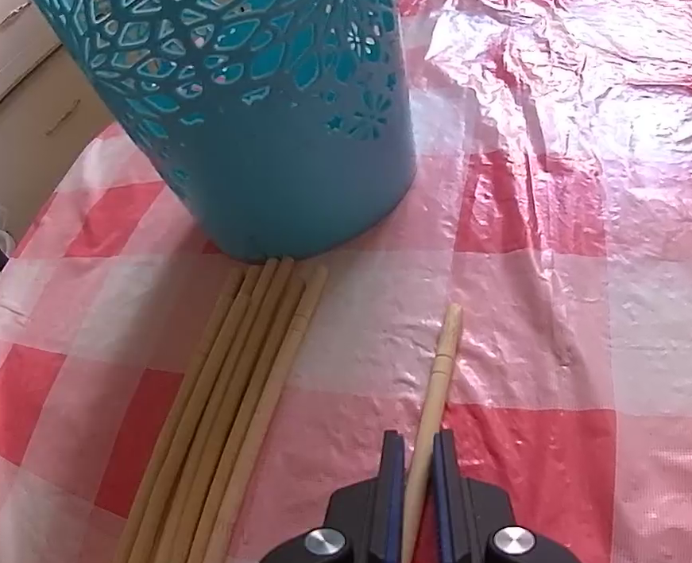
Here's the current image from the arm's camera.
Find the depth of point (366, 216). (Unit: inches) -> approx. 7.2 inches
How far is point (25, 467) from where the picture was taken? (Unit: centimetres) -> approx. 16.6 centimetres
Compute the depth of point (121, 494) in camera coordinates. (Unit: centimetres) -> approx. 14.6 centimetres
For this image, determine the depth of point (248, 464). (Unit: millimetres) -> approx. 139 millimetres
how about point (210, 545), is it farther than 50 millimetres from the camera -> yes
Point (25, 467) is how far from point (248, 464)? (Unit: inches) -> approx. 4.6 inches
